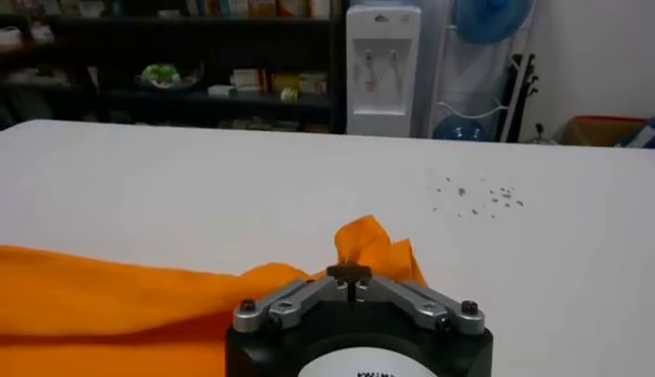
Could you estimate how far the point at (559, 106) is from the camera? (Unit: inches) 68.2
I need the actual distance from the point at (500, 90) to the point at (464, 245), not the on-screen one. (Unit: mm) 1651
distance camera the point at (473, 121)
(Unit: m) 1.633
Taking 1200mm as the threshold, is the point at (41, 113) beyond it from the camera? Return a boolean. True
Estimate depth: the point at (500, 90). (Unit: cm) 173.1
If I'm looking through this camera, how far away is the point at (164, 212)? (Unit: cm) 44.1
